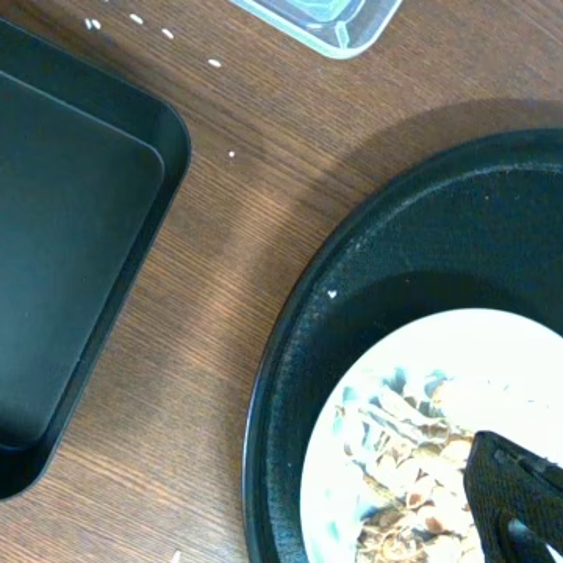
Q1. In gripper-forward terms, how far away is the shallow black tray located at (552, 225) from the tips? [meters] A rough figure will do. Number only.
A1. 0.21

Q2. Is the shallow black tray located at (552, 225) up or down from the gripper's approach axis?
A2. down

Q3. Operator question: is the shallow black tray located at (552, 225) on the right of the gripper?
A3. Yes

